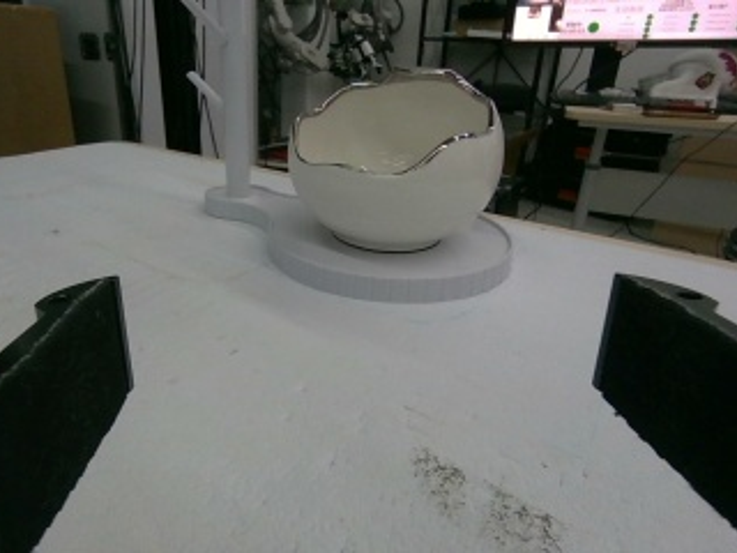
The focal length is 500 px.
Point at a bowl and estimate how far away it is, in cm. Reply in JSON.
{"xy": [399, 144], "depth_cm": 33.6}
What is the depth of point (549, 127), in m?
1.996
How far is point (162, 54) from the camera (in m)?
1.425
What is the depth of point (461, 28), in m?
2.556
